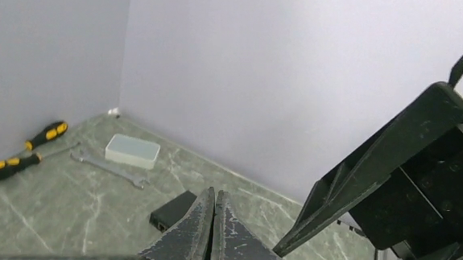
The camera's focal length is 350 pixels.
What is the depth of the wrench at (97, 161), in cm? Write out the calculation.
Physical size ≈ 16.6 cm
Edges: (72, 150), (143, 182)
Apparent size = √((143 - 72)² + (182 - 150)²) = 78 px
Distance from the camera = focal length · physical size / apparent size = 350 · 16.6 / 78 = 74.5 cm
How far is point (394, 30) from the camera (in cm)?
61.8
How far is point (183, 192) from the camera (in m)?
0.666
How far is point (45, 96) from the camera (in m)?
0.681
